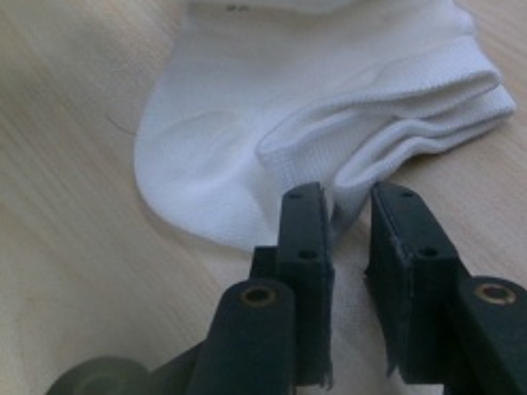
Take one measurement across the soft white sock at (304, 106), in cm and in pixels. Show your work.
Real size ≈ 9.1 cm
Edges: (135, 152), (485, 59)
Size in the image = √((485 - 135)² + (152 - 59)²) = 362 px
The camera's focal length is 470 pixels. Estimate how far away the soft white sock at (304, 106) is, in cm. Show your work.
Distance from the camera = focal length × real size / size in the image = 470 × 9.1 / 362 = 11.8 cm
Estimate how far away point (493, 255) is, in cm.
11.4
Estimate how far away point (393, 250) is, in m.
0.079
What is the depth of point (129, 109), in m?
0.134
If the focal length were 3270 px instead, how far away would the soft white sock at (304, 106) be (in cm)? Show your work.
Distance from the camera = focal length × real size / size in the image = 3270 × 9.1 / 362 = 82.2 cm
